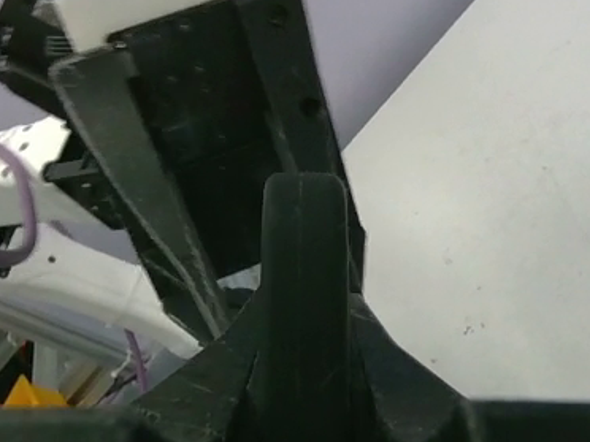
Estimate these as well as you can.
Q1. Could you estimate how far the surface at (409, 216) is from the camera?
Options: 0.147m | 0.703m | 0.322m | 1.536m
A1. 0.703m

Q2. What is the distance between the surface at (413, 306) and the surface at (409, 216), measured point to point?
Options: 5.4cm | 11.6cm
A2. 11.6cm

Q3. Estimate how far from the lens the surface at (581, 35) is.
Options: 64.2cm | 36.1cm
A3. 64.2cm

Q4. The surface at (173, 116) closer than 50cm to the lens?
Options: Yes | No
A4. Yes

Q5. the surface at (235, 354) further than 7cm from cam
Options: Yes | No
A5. Yes

